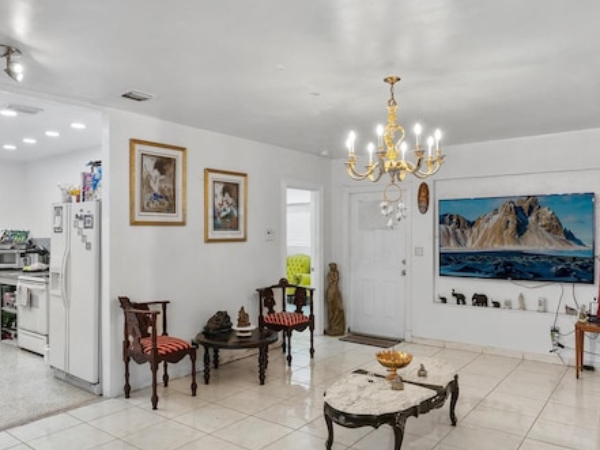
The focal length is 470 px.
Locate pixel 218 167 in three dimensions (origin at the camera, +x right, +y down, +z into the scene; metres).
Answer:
(-0.89, -0.62, 5.12)

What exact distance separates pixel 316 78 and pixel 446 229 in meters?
3.26

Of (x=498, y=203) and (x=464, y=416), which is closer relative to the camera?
(x=464, y=416)

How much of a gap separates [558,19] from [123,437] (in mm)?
3704

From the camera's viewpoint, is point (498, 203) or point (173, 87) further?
point (498, 203)

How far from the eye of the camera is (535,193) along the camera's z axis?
17.9 ft

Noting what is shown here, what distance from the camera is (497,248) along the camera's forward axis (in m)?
5.66

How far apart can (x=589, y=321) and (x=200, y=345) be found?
3.89 m

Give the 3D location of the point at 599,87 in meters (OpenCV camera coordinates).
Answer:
(2.23, -1.03, 3.71)

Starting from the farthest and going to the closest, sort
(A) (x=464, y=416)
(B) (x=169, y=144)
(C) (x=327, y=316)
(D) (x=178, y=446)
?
(C) (x=327, y=316), (B) (x=169, y=144), (A) (x=464, y=416), (D) (x=178, y=446)

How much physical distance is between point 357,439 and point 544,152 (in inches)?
151

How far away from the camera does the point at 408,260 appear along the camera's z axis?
6.24 m

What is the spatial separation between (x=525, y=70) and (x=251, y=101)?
2.02 meters

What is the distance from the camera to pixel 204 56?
2.94m

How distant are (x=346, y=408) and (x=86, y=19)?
102 inches

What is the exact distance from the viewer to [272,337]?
15.0 feet

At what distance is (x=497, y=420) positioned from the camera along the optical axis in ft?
12.1

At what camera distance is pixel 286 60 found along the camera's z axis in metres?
3.03

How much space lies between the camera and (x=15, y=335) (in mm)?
5868

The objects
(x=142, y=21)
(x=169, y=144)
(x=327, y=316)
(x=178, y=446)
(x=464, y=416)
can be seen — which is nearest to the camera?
(x=142, y=21)

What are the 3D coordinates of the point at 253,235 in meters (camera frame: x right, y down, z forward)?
(-0.55, 0.13, 5.57)

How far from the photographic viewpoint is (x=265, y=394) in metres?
4.19
